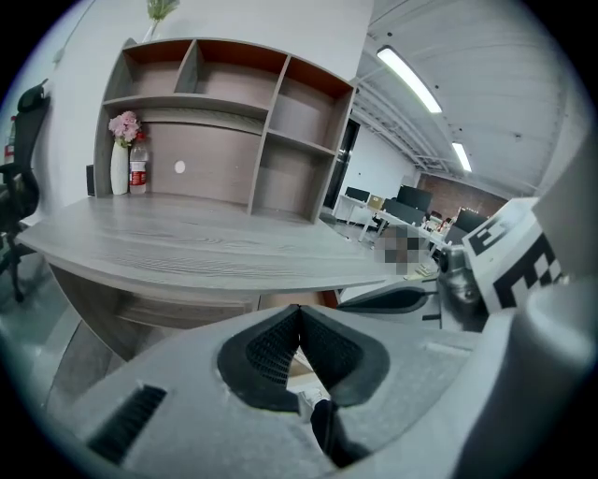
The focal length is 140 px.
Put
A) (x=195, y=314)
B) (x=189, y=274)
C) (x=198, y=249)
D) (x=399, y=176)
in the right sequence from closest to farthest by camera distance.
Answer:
(x=189, y=274) < (x=198, y=249) < (x=195, y=314) < (x=399, y=176)

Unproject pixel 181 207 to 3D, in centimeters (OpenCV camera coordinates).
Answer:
(-36.6, -9.2, 36.2)

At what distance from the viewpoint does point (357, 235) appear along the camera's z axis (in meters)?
3.410

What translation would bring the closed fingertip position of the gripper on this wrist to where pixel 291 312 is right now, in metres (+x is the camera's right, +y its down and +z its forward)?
(-0.013, 0.001, -0.015)

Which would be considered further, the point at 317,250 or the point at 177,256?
the point at 317,250

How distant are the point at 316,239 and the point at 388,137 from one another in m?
4.438

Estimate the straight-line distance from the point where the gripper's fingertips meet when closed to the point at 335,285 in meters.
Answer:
0.154

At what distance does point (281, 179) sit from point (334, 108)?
15.13 inches

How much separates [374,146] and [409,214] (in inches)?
99.93

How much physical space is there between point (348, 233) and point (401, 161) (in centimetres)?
307.5

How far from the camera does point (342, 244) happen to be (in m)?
0.442

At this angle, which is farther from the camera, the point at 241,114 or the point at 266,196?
the point at 266,196

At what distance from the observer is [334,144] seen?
0.462m

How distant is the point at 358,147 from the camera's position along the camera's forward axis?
315.6 cm

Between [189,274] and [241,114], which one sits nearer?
[189,274]

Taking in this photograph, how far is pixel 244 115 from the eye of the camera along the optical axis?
386mm

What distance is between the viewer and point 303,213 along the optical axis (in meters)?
0.650

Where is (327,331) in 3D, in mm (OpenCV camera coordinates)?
(16, 55, 71)

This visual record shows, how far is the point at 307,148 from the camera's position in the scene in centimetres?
45.7

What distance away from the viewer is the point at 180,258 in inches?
7.47

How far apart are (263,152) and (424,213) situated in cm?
233.2

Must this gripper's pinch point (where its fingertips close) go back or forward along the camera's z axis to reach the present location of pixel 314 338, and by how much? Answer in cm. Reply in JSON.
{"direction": "back", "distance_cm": 2.7}

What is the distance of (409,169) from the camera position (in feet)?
12.313

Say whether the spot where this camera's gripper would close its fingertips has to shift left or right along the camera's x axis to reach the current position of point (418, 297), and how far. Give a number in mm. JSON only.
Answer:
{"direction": "right", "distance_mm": 98}

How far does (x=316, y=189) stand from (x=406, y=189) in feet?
7.814

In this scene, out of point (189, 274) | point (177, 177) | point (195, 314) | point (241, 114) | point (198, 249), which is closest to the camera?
point (189, 274)

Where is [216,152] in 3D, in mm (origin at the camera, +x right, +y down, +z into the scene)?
(-310, -314, 440)
